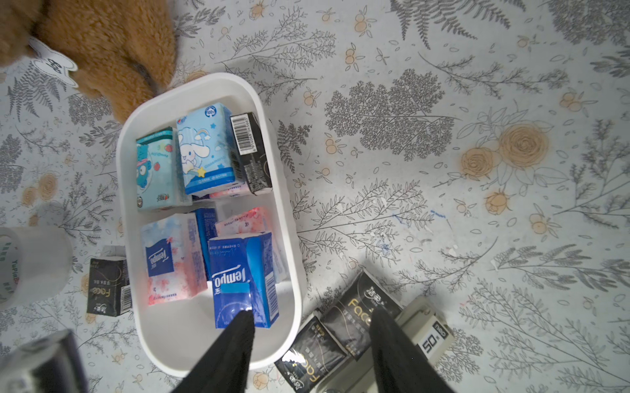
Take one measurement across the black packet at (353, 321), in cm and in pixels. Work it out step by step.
True span ~ 6.2 cm
Endpoints: (337, 340), (383, 289)
Span in pixels = sqrt((383 - 337)**2 + (340 - 289)**2) = 69 px
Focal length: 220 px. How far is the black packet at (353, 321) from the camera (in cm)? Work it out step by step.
Depth = focal length * true span / span in pixels = 220 * 6.2 / 69 = 19.8 cm
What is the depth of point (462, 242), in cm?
21.0
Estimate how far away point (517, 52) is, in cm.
21.1
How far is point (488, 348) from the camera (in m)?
0.199
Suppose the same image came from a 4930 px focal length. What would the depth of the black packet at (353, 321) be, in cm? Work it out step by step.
Depth = focal length * true span / span in pixels = 4930 * 6.2 / 69 = 443.0 cm
